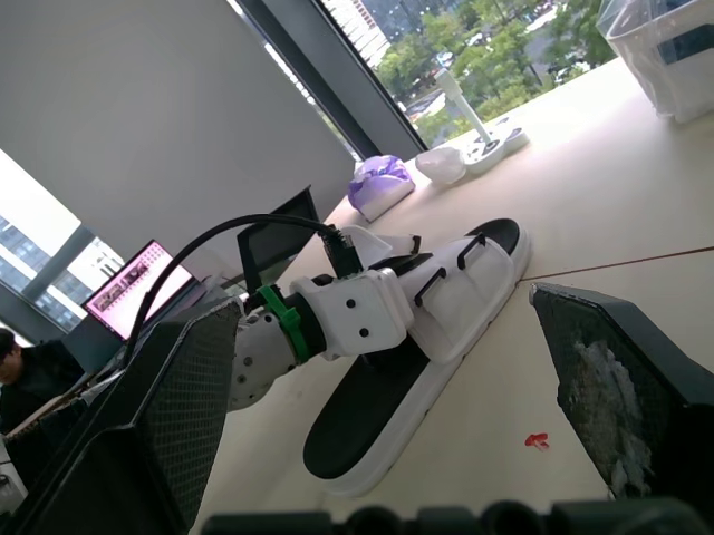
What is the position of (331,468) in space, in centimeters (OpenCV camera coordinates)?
(-1.8, 13.3, 29.4)

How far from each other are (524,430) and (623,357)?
20.1 centimetres

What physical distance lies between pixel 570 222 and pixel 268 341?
0.874 ft

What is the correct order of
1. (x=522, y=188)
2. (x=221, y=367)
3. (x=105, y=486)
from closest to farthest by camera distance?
(x=105, y=486), (x=221, y=367), (x=522, y=188)

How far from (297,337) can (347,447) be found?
8.3 centimetres

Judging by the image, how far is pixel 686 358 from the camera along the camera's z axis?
0.065m

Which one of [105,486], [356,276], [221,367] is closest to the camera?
[105,486]

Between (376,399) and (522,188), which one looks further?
(522,188)

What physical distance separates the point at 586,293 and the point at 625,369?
2.1 centimetres

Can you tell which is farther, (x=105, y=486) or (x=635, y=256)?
(x=635, y=256)

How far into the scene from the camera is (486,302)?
0.333 m

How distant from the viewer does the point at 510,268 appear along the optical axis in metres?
0.342

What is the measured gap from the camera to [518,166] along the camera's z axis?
0.522 metres

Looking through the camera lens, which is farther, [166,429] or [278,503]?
[278,503]

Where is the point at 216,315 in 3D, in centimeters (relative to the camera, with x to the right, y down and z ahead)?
(-2.9, 0.9, 8.9)

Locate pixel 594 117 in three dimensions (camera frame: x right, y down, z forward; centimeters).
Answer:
(27.0, -17.6, 49.5)

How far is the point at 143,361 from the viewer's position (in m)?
0.070

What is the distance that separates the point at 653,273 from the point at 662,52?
0.222 m

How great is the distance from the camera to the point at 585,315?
79 mm

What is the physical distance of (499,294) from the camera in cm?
33.6

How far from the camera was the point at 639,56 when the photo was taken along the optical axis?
1.249 feet

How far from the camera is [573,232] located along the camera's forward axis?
355 millimetres

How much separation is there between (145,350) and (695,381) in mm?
84
